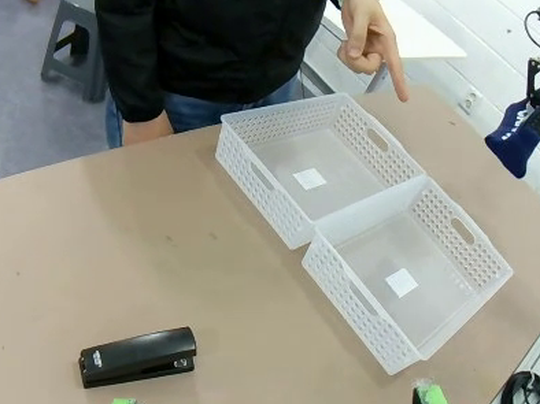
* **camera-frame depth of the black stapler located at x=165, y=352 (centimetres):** 47.2
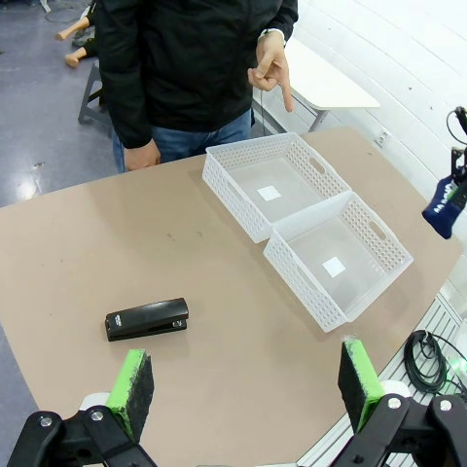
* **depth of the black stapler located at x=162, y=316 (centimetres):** 47.0
